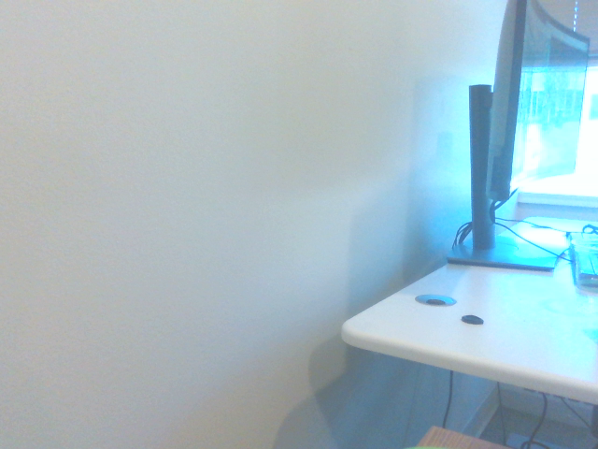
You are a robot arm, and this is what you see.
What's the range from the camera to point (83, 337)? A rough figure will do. 504 millimetres
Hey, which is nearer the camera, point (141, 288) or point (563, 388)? Point (141, 288)
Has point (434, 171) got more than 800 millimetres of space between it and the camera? Yes
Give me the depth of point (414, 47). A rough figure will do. 1036 millimetres
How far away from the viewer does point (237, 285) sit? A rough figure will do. 681 millimetres
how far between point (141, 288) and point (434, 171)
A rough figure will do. 804 millimetres
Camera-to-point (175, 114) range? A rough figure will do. 564 millimetres
